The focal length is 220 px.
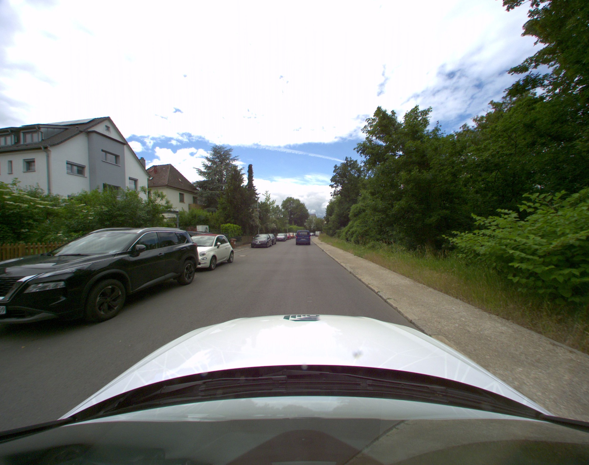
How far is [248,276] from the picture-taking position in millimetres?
7887

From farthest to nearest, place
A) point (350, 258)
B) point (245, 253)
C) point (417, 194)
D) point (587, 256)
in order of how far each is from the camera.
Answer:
point (245, 253) → point (417, 194) → point (350, 258) → point (587, 256)

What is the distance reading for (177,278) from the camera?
628cm

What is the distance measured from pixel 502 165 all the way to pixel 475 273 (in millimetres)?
11480

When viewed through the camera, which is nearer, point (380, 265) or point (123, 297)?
point (123, 297)

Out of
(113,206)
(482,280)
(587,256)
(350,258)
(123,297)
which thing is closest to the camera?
(587,256)

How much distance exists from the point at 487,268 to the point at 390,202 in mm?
9905

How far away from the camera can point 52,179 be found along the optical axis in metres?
17.1

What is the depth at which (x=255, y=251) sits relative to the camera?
18996mm

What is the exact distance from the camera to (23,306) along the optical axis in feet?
10.7

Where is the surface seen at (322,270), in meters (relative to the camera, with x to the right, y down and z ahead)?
(1.00, 1.58, 9.09)

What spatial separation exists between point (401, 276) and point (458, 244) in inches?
92.0

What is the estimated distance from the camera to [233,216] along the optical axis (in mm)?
26725

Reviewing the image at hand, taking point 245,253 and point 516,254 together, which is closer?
point 516,254

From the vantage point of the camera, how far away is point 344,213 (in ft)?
120

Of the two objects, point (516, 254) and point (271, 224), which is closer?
point (516, 254)

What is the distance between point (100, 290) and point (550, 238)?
22.9 feet

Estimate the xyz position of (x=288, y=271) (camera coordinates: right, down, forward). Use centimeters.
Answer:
(-40, 160, 875)

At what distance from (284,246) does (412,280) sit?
19.3 meters

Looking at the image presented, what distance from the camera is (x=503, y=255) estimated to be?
12.5ft

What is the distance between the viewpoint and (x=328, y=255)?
608 inches

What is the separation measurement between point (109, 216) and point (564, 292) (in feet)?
39.9

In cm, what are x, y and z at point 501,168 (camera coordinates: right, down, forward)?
(1321, -406, 1436)
